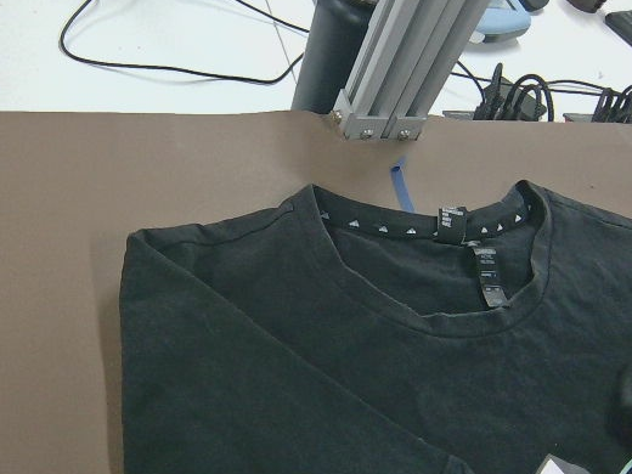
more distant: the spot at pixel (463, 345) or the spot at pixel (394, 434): the spot at pixel (463, 345)
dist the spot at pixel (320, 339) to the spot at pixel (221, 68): 40.2 cm
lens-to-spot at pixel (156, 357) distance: 28.0 cm
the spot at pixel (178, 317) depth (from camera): 29.3 cm
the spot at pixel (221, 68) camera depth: 62.6 cm
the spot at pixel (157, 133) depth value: 39.3 cm
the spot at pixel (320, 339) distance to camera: 32.6 cm
